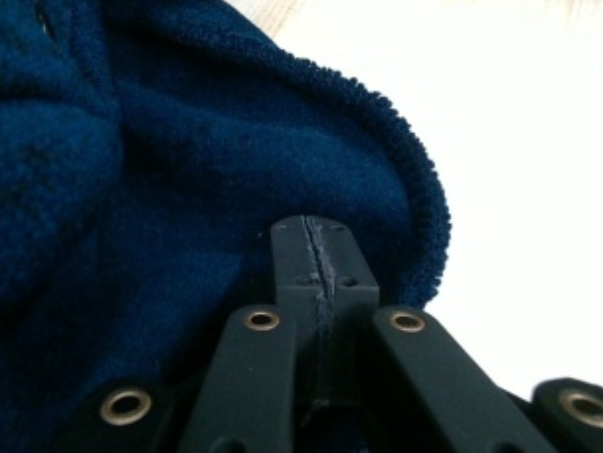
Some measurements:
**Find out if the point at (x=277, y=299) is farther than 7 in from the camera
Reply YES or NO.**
NO.

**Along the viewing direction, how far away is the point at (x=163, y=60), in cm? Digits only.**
11.4

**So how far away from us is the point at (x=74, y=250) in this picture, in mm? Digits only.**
86

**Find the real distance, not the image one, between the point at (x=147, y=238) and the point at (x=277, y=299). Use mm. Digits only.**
35

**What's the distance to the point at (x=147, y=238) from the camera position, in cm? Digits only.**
9.3

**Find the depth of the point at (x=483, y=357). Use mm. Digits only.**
123

